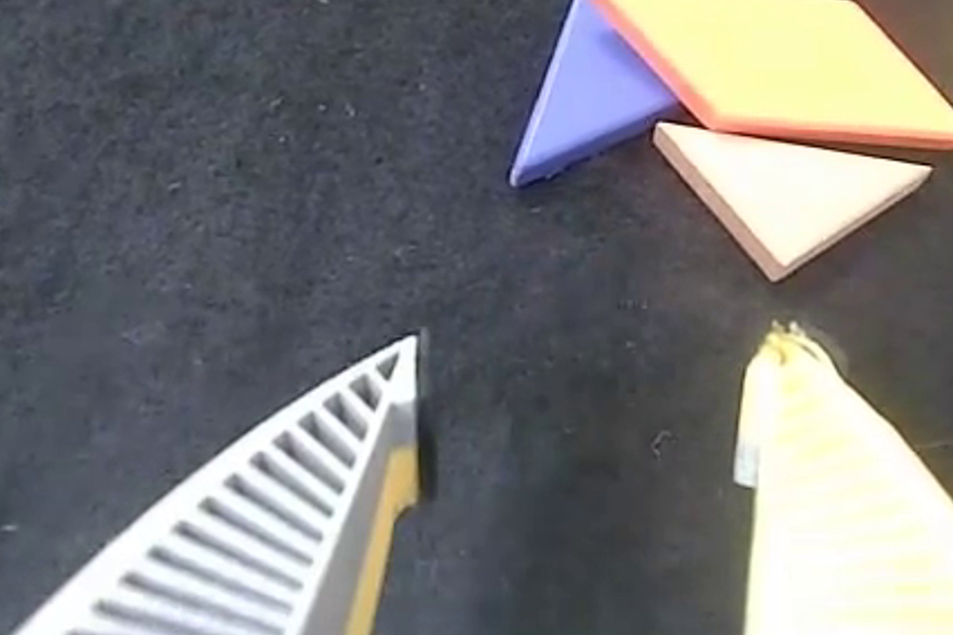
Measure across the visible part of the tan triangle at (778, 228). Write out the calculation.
True size ≈ 2.5 cm
Edge pixels: (770, 280), (793, 143)
Size in pixels = √((793 - 770)² + (280 - 143)²) = 139 px
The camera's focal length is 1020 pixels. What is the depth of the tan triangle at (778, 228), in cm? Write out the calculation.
Distance = focal length × true size / size in pixels = 1020 × 2.5 / 139 = 18.3 cm
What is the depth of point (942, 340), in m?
0.17
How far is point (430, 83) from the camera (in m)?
0.20
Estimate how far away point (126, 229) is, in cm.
18.7
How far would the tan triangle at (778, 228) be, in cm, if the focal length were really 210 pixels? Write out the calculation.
Distance = focal length × true size / size in pixels = 210 × 2.5 / 139 = 3.8 cm
